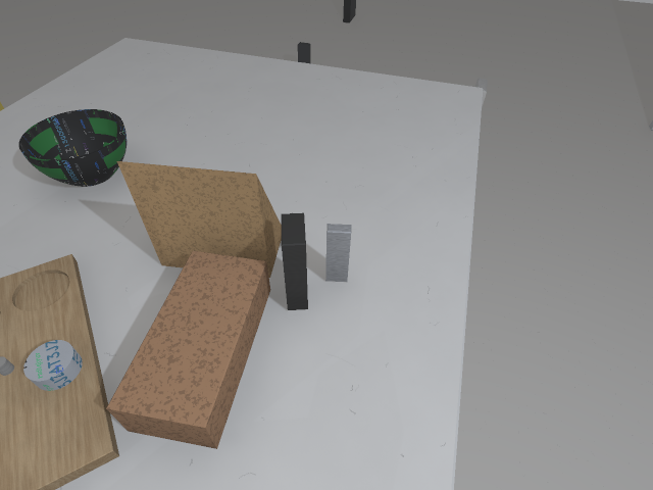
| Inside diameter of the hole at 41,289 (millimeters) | 44 millimeters |
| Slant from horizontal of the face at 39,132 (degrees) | 83 degrees |
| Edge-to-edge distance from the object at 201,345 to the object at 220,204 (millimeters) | 11 millimeters |
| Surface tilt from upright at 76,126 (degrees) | 15 degrees |
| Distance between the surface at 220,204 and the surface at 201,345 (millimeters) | 106 millimeters |
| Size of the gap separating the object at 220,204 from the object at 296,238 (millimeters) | 16 millimeters |
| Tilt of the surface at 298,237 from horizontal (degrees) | 0 degrees |
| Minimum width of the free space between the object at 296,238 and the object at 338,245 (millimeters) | 17 millimeters |
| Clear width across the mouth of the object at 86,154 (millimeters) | 98 millimeters |
